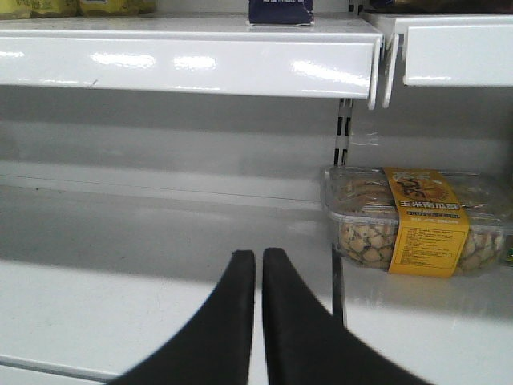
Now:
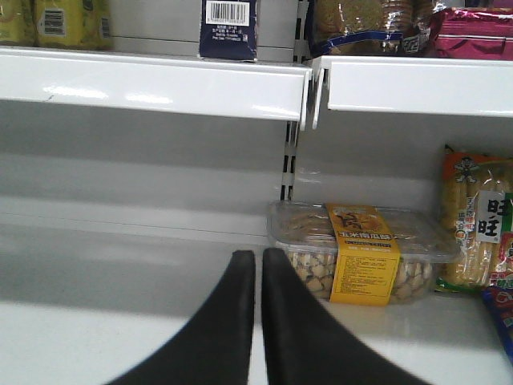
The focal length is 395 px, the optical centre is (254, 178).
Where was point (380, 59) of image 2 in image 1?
[466, 20]
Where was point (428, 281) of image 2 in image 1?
[499, 252]
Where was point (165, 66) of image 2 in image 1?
[213, 40]
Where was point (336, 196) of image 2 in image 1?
[395, 159]
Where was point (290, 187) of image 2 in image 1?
[344, 150]
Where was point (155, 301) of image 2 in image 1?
[210, 269]
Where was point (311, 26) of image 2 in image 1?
out of view
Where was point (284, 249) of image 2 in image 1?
[340, 220]
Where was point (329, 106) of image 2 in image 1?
[406, 81]
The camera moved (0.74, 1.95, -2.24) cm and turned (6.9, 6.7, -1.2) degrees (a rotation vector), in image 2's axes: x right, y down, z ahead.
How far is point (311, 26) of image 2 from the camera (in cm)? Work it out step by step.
In image 1: out of view, so can't triangulate
Estimated depth ≈ 48.9 cm
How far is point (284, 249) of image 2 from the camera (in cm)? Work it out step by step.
In image 1: (340, 220)
Lens distortion: small
Without the rotation = (340, 220) rotated by (-6.9, -6.7, 1.2) degrees = (292, 269)
Parallax in y = 269 − 249 = 20 px
Pixels from centre = 269 − 178 = 91 px
Depth = (focal length × move down − pixels from centre × move ahead) ÷ parallax = (395 × 1.95 − 91 × (-2.24)) ÷ 20 = (770.25 − (-203.84)) ÷ 20 = 974.09 ÷ 20 = 48.7 cm
